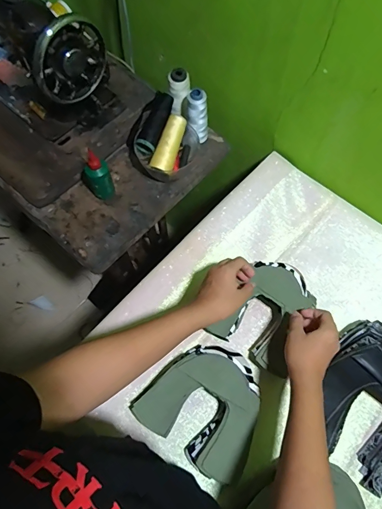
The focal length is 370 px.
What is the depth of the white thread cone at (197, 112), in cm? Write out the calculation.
Edge pixels: (197, 88), (200, 143)
Real size ≈ 10.8 cm
Size in pixels = √((200 − 197)² + (143 − 88)²) = 55 px
Depth = focal length × real size ÷ size in pixels = 370 × 10.8 ÷ 55 = 72.7 cm
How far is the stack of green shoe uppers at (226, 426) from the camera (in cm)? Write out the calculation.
Edge pixels: (144, 389), (242, 470)
Real size ≈ 18.9 cm
Size in pixels = √((242 − 144)² + (470 − 389)²) = 127 px
Depth = focal length × real size ÷ size in pixels = 370 × 18.9 ÷ 127 = 55.1 cm
